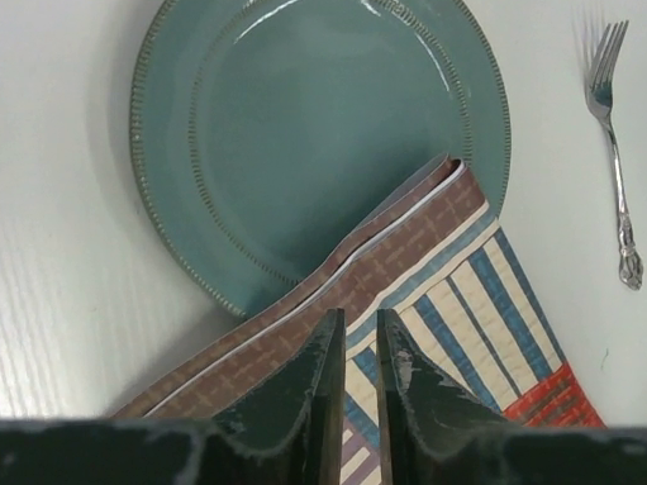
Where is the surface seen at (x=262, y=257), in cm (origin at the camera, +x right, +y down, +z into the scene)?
(-3.1, 0.8, 29.1)

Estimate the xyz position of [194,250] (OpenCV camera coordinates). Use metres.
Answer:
(-0.062, 0.004, 0.271)

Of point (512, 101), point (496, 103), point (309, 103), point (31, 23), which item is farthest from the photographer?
point (512, 101)

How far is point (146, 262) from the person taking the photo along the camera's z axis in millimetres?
279

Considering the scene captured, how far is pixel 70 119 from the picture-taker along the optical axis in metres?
0.262

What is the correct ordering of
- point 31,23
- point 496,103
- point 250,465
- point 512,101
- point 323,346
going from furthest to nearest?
1. point 512,101
2. point 496,103
3. point 31,23
4. point 323,346
5. point 250,465

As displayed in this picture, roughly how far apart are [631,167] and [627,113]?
42 mm

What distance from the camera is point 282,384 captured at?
3.57 inches

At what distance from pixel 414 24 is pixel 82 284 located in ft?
0.746

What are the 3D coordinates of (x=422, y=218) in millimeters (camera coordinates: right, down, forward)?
(54, -13, 292)

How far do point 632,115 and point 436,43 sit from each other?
19.3 centimetres

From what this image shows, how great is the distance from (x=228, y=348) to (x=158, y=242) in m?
0.064

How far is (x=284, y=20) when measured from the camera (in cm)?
28.8

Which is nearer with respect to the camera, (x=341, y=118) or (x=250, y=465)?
(x=250, y=465)

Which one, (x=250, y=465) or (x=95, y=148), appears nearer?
(x=250, y=465)

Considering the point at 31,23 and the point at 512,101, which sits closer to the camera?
the point at 31,23

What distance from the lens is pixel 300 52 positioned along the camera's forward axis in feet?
0.968

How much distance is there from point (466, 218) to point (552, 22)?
174 millimetres

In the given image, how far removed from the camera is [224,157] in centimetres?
28.3

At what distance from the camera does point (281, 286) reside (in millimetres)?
294

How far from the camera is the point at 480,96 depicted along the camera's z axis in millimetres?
330

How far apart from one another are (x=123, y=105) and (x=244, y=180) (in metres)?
0.067

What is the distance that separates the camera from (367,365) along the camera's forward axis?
31.0 cm
